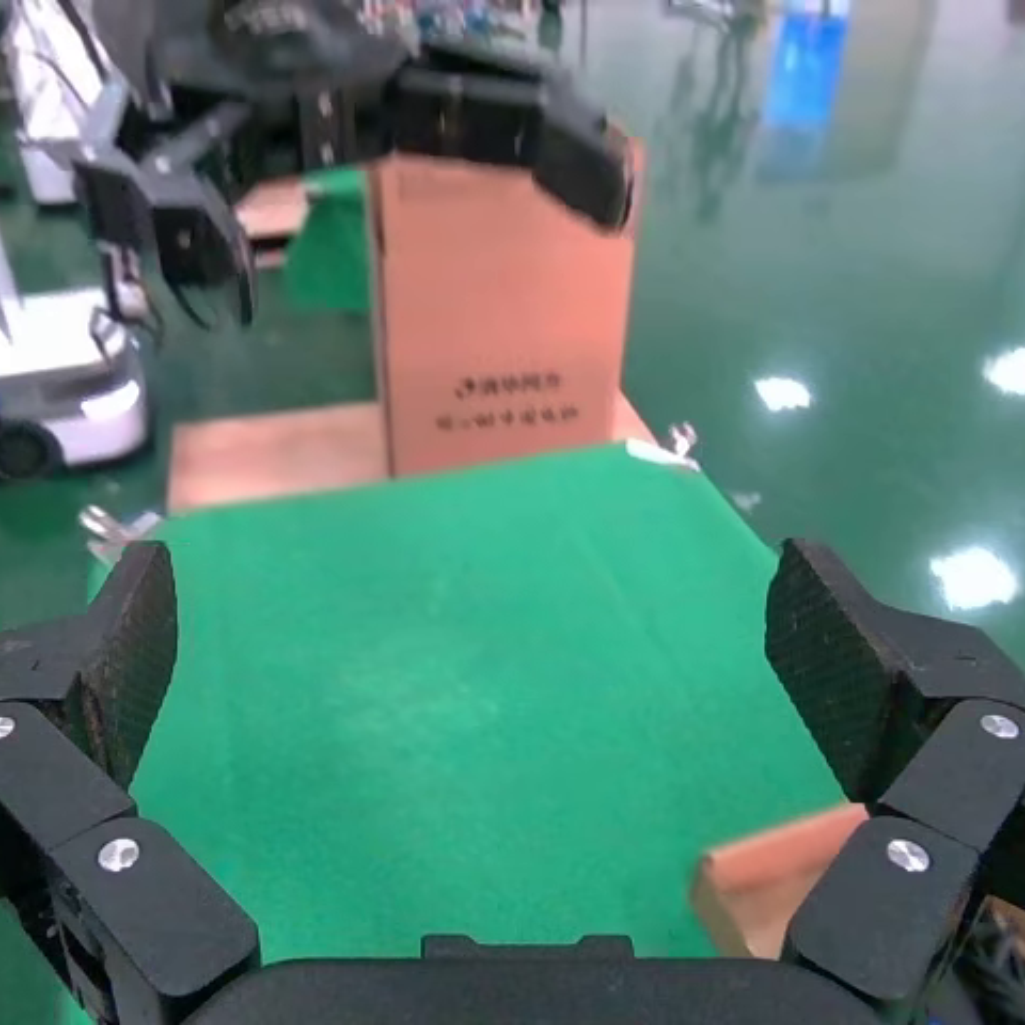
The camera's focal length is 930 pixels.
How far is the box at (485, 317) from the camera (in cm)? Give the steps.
True size ≈ 34.0 cm
Opposite edges: (374, 317), (626, 317)
Size in the image = 626 − 374 = 252 px
Distance from the camera = focal length × true size / size in the image = 930 × 34.0 / 252 = 125.5 cm
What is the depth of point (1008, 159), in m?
2.937
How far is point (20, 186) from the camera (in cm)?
286.0
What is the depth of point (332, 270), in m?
2.177
